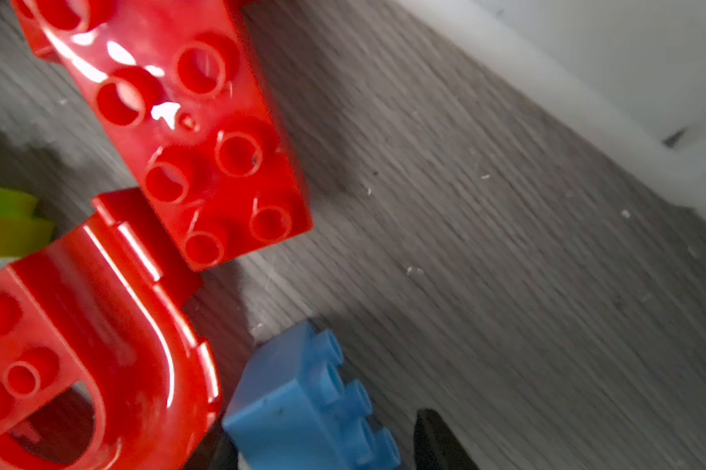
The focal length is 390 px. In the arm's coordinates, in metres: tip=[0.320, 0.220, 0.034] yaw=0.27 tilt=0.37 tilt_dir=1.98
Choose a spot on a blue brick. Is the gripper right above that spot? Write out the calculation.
Blue brick: at (321, 462)
Where the gripper would land: (326, 430)
Gap right in the image ≈ 0.000 m
Gap up in the image ≈ -0.001 m
Image right, in the arm's axes = (cos(yaw), sin(yaw)) = (cos(0.27), sin(0.27)) = (0.964, 0.267)
Image up, in the arm's axes = (-sin(yaw), cos(yaw)) = (-0.267, 0.964)
Move = gap right · image right + gap up · image up = 0.000 · (0.964, 0.267) + (-0.001) · (-0.267, 0.964) = (0.000, -0.001) m
Target = tip + move = (0.320, 0.220) + (0.000, -0.001) = (0.320, 0.219) m
Length of the move = √(0.000² + (-0.001)²) = 0.001 m
Lined up (within 0.02 m)? 0.001 < 0.02, so yes
